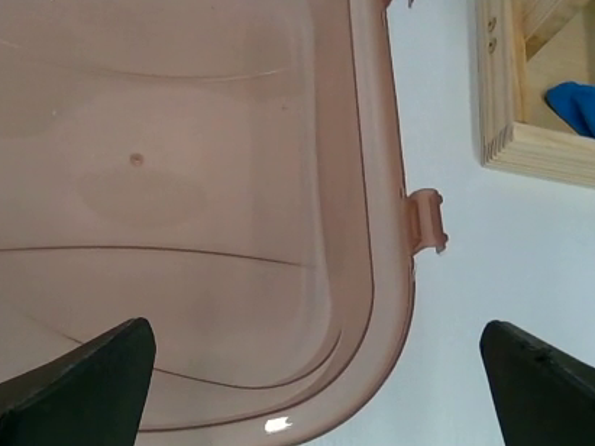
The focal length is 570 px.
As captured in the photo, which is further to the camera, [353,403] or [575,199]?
[575,199]

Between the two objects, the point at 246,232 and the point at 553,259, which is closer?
the point at 246,232

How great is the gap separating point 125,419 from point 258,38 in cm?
40.6

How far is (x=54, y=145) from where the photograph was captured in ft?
1.365

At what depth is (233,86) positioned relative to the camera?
1.517 feet

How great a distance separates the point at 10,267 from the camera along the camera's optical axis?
14.89 inches

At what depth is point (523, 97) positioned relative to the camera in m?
0.456

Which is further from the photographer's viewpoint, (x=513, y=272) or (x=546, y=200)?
(x=546, y=200)

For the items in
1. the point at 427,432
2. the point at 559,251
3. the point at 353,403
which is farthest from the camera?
the point at 559,251

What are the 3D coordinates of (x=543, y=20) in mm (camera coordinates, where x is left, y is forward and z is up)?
(-200, 457, 164)

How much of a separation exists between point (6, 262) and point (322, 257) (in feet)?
0.700

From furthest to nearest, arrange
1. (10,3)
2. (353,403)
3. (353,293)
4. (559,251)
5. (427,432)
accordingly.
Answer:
(559,251) > (10,3) > (427,432) > (353,293) > (353,403)

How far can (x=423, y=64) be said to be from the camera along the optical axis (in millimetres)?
516

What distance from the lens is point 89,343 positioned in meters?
0.126

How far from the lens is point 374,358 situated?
0.984 feet

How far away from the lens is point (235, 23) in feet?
1.578

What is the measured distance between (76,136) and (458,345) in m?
0.323

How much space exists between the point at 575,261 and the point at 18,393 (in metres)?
0.472

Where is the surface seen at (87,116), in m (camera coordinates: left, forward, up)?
(0.154, 0.429, 0.078)

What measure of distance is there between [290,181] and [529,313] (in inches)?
8.63

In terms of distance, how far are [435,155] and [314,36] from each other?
0.140m

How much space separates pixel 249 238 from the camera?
16.35 inches

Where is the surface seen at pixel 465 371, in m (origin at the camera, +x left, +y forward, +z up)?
(-0.127, 0.414, -0.112)
